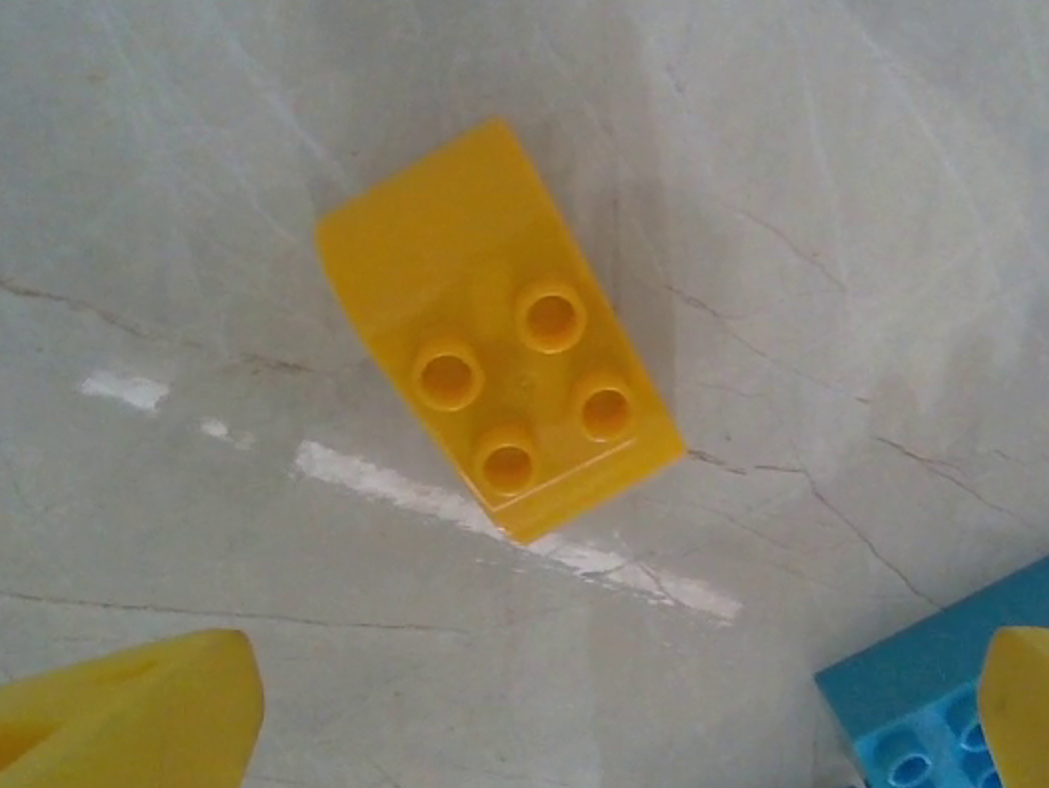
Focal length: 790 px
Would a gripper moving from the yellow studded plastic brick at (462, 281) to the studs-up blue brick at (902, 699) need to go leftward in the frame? no
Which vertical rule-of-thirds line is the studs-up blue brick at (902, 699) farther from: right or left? left
